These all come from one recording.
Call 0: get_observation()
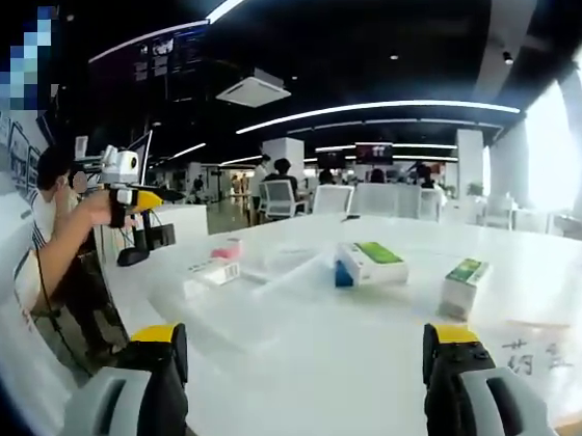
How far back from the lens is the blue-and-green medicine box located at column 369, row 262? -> 1.0 feet
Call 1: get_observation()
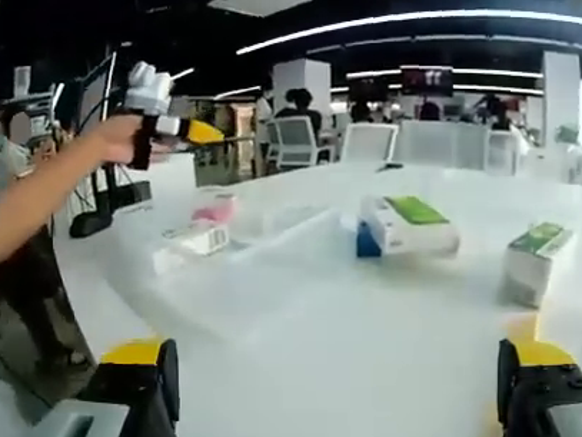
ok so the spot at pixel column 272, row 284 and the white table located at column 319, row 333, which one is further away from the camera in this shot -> the spot at pixel column 272, row 284
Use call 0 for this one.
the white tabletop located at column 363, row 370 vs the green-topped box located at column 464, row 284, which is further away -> the green-topped box
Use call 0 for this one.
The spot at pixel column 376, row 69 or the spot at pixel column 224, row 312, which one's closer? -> the spot at pixel column 224, row 312
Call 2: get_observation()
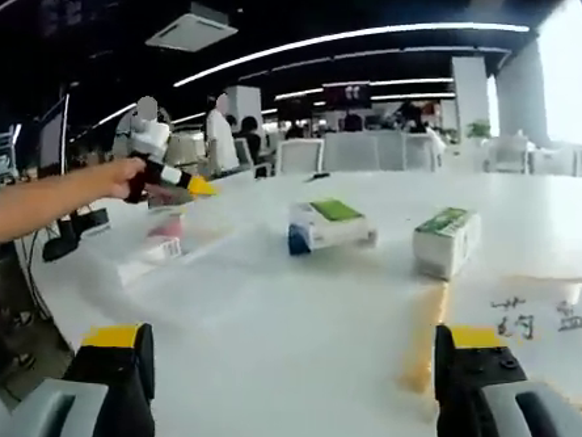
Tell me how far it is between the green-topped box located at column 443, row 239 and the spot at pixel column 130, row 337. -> 0.9 feet
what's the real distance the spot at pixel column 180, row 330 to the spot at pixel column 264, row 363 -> 0.3 feet
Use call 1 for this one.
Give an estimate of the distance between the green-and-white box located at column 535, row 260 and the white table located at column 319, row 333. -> 0.7 feet
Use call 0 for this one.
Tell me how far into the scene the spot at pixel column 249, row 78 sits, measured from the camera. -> 8.9 feet
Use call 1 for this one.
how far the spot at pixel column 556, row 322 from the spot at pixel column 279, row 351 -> 0.8 feet
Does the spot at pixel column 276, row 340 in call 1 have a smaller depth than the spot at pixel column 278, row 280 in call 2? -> yes
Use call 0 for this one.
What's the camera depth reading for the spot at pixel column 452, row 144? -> 14.0 feet
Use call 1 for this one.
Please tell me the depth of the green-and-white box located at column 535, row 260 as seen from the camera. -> 0.7 feet
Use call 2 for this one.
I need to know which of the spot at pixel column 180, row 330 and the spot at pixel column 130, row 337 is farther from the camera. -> the spot at pixel column 180, row 330
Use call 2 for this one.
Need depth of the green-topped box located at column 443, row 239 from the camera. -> 0.9 feet
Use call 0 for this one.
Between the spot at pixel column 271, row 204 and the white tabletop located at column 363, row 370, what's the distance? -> 10.3 feet
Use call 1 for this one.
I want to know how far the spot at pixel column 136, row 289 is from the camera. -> 1.0 feet
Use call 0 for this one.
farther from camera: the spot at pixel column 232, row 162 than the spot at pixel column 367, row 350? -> yes
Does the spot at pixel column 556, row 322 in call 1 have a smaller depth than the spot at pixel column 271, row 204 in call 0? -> yes
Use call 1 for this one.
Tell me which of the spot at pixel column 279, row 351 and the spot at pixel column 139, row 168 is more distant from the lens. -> the spot at pixel column 139, row 168
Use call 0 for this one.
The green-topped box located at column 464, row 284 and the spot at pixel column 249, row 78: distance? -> 11.2 feet
